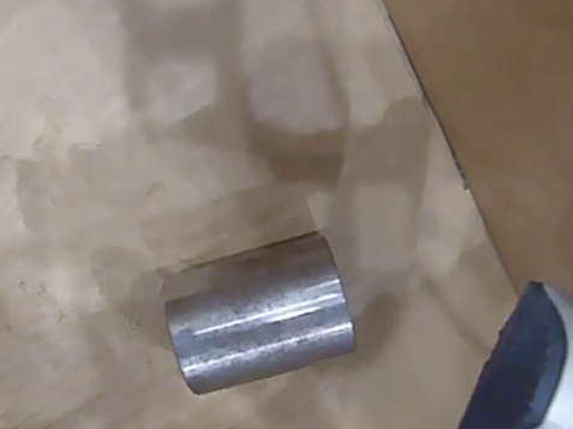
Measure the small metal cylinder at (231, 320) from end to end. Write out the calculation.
True span ~ 5.7 cm
Edges: (168, 339), (345, 289)
Span in pixels = sqrt((345 - 168)**2 + (339 - 289)**2) = 184 px
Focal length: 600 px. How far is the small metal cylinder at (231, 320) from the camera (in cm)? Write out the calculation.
Distance = focal length * true span / span in pixels = 600 * 5.7 / 184 = 18.6 cm
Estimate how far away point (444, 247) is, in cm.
20.7
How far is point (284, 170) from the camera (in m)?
0.194
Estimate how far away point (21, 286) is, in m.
0.208
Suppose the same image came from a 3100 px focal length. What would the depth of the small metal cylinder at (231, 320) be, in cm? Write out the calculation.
Distance = focal length * true span / span in pixels = 3100 * 5.7 / 184 = 96.0 cm
